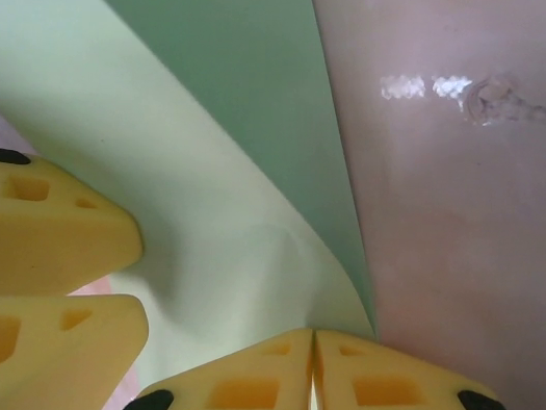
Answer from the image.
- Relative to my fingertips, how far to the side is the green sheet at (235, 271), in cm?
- left 2.0 cm
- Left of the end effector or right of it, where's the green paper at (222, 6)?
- left
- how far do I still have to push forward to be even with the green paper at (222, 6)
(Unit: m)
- ~0.018 m
